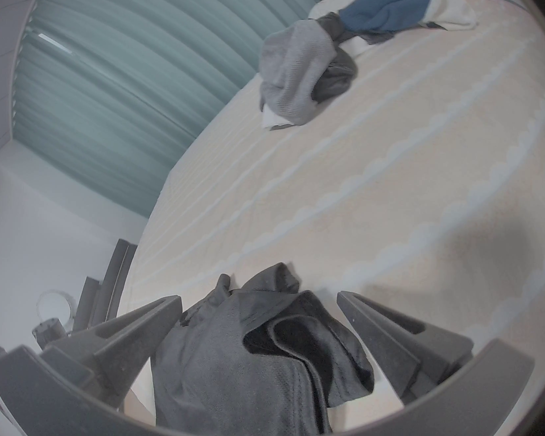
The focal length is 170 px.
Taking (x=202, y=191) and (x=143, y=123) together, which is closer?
(x=202, y=191)

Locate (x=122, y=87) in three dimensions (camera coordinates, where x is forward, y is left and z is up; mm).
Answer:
(861, 1228, 1089)

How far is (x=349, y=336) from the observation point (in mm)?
101

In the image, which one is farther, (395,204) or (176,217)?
(176,217)

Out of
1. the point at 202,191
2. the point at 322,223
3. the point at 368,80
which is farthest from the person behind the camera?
the point at 202,191

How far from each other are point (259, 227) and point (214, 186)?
0.228 meters

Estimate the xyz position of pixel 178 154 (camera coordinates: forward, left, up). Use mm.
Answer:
(1484, 934, 632)

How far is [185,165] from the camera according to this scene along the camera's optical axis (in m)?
0.864

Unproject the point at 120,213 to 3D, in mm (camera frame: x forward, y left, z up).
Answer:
(1853, 2120, 48)

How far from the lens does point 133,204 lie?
6.244 ft

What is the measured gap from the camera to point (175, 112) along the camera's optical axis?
3.826ft

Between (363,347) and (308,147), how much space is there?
225 millimetres

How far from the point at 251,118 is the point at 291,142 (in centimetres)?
26.6

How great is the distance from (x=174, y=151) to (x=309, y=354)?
1837 mm

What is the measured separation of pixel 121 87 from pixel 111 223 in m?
1.718

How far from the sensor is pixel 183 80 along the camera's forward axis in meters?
0.981

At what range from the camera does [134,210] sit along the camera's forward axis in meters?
1.990

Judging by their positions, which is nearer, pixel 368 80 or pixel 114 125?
pixel 368 80

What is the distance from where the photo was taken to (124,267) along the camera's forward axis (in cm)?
169.3

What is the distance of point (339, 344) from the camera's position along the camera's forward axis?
0.098 meters

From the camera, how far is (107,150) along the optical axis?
4.056 feet

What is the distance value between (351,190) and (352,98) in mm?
158

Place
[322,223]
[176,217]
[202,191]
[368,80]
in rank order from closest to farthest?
[322,223] < [368,80] < [202,191] < [176,217]
